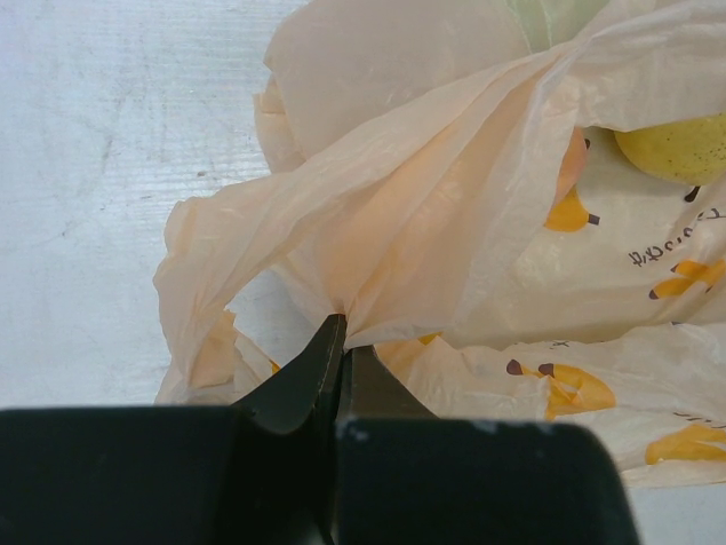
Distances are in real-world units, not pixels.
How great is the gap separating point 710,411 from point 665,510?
0.333 feet

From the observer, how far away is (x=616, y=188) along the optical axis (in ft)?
0.886

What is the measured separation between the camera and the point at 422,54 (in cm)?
22.6

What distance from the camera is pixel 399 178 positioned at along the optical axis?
153 mm

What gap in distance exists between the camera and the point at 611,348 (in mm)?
257

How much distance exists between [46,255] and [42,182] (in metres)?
0.037

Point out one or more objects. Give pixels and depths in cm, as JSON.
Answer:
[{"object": "yellow fruit", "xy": [678, 148], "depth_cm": 23.5}, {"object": "bag", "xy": [455, 227], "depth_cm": 14.9}]

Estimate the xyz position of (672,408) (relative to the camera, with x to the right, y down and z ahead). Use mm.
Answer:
(166, 72, 238)

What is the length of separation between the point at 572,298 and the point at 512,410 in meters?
0.084

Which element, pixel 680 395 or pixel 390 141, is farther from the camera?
pixel 680 395

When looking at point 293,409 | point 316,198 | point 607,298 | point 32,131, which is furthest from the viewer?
point 607,298

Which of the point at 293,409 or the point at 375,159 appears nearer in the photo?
the point at 293,409

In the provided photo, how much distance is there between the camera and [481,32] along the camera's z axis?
22.9 cm

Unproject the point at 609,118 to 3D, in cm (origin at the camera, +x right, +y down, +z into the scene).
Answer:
(10.5, -6.5, 19.0)

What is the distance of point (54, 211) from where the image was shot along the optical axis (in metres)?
0.227

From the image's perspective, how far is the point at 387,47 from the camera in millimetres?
227

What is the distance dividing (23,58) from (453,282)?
0.784 ft

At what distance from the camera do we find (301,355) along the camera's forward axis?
4.21 inches
